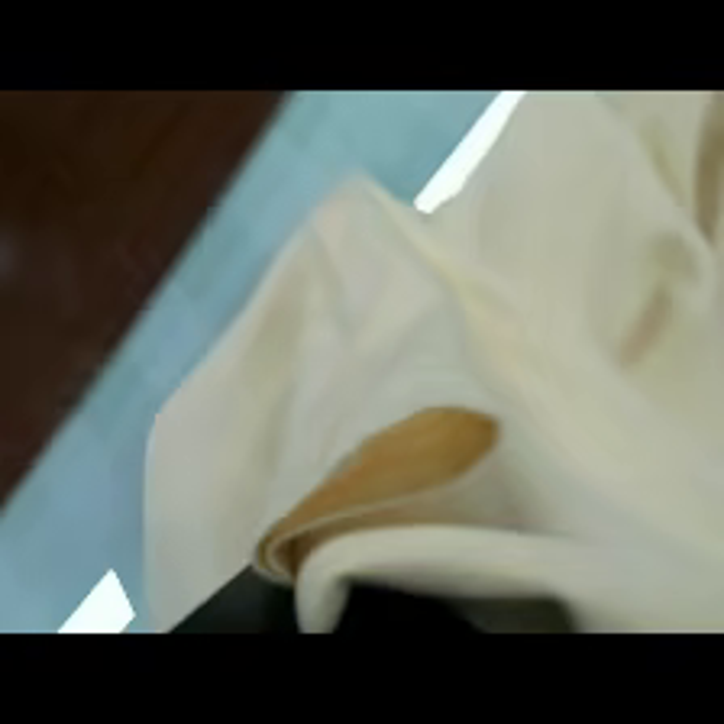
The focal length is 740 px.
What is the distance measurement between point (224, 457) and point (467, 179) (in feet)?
0.46

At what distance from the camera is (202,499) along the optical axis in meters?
0.29

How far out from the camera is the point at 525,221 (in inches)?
10.37

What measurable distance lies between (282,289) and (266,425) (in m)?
0.06

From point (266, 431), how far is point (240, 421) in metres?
0.01

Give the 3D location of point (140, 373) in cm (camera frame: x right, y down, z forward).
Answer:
(-7.8, -1.3, 33.2)

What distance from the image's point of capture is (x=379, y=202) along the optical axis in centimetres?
28.6

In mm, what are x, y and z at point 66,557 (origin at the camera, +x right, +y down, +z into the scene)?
(-110, 69, 330)

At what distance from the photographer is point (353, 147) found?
0.984 feet

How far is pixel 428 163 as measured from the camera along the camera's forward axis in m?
0.28

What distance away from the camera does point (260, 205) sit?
1.043 ft

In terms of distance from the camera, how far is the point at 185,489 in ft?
0.98

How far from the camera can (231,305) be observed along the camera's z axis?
31.2 centimetres

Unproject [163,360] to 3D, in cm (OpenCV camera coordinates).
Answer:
(-6.7, -1.9, 32.7)

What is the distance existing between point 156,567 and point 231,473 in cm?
5.1

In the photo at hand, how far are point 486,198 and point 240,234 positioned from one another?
107mm

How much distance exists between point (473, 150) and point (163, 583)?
20.6cm

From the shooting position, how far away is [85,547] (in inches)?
12.80
